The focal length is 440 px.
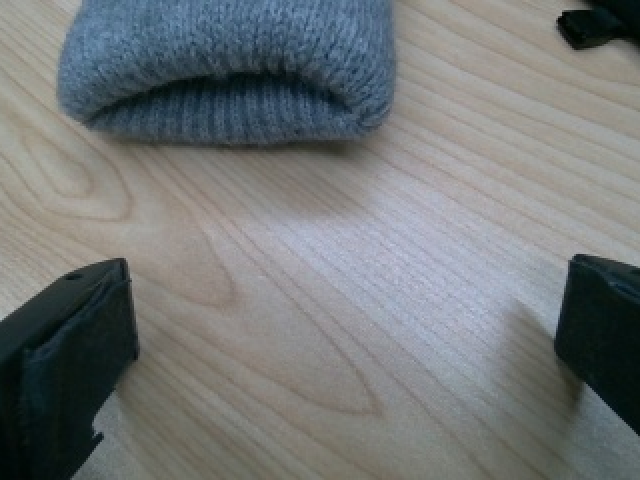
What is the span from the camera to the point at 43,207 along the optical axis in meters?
0.110

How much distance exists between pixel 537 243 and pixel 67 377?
10.5 centimetres

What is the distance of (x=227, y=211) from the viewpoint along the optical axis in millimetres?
112

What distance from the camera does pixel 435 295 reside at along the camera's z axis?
0.104 meters

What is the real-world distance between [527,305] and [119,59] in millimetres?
108

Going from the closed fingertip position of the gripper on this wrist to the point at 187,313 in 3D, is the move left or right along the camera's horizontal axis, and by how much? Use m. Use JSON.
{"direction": "left", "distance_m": 0.035}

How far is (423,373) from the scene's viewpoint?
95 mm

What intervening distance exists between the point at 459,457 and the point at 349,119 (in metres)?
0.076

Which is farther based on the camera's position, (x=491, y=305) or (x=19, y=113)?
(x=19, y=113)

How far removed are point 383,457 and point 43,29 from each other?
6.51 inches

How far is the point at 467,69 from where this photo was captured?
0.138 meters

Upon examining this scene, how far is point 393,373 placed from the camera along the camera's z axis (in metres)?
0.095

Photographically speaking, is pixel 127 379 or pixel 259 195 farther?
pixel 259 195

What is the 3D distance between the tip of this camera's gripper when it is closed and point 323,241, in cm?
0.8

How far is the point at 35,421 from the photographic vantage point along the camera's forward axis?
5.4 cm

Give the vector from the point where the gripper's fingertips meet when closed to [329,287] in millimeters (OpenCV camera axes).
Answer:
(-3, 5, -9)

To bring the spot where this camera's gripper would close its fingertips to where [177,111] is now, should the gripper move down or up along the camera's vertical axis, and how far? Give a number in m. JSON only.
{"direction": "up", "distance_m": 0.039}

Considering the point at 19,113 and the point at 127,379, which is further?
the point at 19,113

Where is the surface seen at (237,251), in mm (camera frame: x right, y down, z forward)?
(-20, 3, 106)

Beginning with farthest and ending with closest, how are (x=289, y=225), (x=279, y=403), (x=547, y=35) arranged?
(x=547, y=35), (x=289, y=225), (x=279, y=403)

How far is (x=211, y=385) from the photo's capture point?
0.091 meters

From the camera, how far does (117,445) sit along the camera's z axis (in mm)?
85

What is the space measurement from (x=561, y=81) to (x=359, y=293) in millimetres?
96

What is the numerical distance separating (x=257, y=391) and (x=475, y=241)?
2.52 inches

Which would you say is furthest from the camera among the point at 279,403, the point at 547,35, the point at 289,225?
the point at 547,35

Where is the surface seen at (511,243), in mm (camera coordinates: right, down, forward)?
(48, 1, 110)

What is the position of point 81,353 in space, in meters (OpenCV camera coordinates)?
(-0.036, 0.017, 0.064)
